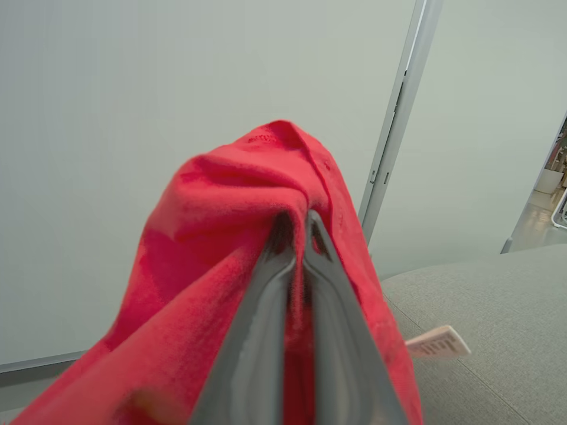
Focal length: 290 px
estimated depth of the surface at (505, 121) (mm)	949
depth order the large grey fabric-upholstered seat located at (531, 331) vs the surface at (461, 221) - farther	surface at (461, 221)
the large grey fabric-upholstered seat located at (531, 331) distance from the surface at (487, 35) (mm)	774
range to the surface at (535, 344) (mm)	422
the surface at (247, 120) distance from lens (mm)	558
